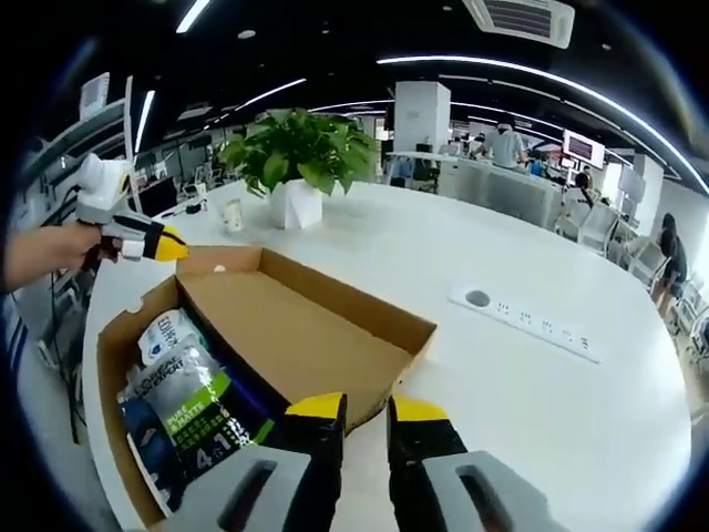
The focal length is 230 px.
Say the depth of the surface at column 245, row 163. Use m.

0.438 m

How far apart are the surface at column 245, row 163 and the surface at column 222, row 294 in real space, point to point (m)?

0.366 m

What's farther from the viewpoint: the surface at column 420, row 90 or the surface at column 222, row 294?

the surface at column 420, row 90

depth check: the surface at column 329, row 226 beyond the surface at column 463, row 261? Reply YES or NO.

YES

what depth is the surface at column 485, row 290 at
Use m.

0.356 m

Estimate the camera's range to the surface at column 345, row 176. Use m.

0.516 m

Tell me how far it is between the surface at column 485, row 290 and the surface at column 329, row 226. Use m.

0.391 m

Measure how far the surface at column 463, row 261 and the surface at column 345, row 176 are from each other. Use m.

0.332 m

